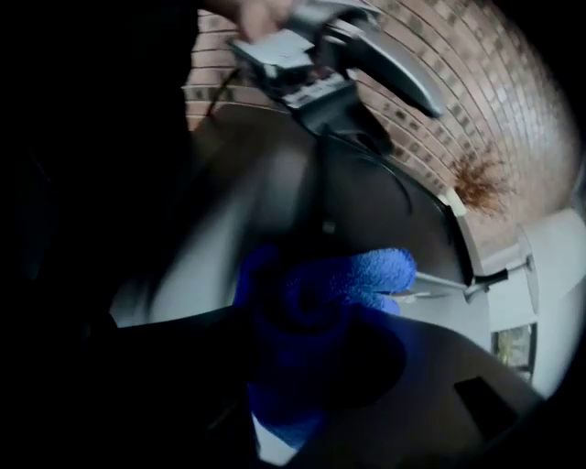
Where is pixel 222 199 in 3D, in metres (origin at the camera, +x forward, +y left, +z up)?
(0.150, 0.084, 0.038)

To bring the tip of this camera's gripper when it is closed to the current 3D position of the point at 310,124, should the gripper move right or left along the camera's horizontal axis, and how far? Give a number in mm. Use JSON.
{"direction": "right", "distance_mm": 26}

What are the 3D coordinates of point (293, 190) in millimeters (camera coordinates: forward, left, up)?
(180, 1, 55)

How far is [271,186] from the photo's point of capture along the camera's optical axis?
0.17 m

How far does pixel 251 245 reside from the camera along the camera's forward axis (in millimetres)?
136

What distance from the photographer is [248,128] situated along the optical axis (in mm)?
224

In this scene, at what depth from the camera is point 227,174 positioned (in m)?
0.17

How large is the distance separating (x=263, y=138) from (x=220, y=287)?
0.24 meters

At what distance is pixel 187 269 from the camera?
11.0cm

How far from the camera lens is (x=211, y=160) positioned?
170mm

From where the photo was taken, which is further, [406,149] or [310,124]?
[406,149]

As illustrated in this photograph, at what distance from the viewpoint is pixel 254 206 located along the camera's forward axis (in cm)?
15.6

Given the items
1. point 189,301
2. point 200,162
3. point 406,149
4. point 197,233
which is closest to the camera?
point 189,301

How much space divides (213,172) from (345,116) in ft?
0.59

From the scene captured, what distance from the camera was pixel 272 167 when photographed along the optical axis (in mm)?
191

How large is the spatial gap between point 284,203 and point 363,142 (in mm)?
125

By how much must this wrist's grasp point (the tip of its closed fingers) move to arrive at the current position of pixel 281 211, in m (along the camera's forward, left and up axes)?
(0.055, 0.008, 0.077)

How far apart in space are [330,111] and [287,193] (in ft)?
0.37

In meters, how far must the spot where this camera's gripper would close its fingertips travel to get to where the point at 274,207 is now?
0.10

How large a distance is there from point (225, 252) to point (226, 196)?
6.9 centimetres

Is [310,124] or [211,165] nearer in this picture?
[310,124]

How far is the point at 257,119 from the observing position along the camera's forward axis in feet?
0.81

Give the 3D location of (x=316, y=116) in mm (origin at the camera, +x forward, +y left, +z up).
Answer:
(127, -25, 128)

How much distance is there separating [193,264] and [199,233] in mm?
33

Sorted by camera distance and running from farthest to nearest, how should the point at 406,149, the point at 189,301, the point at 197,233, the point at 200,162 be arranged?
the point at 406,149 > the point at 200,162 > the point at 197,233 > the point at 189,301

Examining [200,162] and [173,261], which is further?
[200,162]
